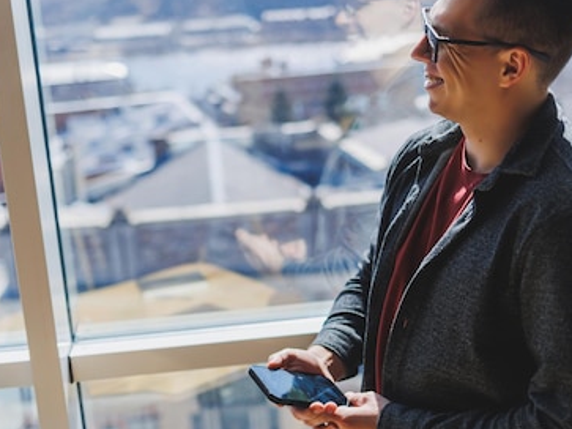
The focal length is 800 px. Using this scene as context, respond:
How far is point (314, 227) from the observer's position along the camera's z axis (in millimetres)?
1900

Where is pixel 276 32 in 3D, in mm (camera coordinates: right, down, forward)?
(-22, -408, 1798)

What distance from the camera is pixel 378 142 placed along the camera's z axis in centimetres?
188

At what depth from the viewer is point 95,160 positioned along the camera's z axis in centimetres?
180

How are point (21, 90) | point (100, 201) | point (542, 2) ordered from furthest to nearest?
1. point (100, 201)
2. point (21, 90)
3. point (542, 2)

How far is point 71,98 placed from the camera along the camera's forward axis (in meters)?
1.77

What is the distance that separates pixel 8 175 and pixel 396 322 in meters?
0.82

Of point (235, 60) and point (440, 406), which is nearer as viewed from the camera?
point (440, 406)

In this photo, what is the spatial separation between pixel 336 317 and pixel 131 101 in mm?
668

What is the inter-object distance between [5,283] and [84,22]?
61cm

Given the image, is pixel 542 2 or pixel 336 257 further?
pixel 336 257

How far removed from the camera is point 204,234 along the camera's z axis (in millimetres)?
1866

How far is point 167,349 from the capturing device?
178 cm

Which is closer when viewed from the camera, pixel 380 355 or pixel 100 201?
pixel 380 355

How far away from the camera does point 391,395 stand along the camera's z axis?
135 centimetres

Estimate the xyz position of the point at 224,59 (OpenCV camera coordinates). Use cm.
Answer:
(-14, -35, 179)

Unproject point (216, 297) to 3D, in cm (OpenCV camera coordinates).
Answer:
(-17, 20, 190)

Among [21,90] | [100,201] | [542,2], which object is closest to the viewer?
[542,2]

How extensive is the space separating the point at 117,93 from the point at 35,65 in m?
0.19

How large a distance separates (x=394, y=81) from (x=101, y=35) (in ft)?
2.20

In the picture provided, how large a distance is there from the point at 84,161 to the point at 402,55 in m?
0.76

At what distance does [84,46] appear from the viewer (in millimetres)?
1756

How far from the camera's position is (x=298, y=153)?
6.09 feet
